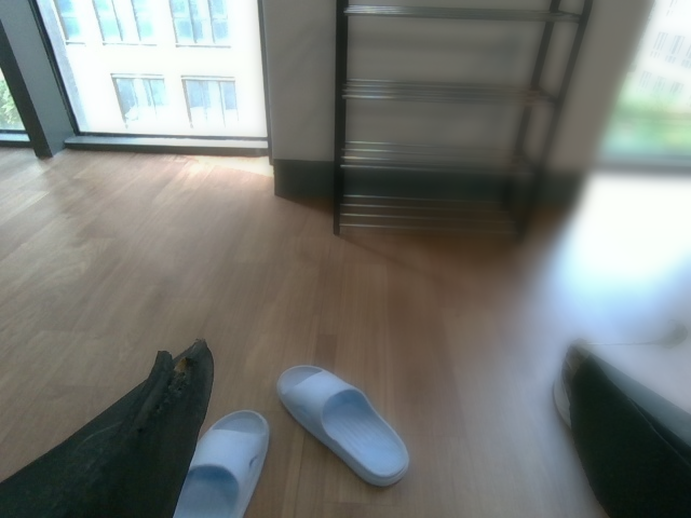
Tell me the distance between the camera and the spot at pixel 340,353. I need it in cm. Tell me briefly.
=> I'd say 78.1 centimetres.
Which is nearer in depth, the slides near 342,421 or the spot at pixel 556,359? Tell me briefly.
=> The slides near 342,421.
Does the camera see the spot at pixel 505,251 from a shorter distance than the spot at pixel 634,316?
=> No
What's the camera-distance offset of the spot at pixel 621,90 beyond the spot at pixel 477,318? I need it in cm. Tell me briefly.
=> 31.2 centimetres behind.
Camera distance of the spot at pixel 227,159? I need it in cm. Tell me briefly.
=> It's roughly 163.8 centimetres from the lens.
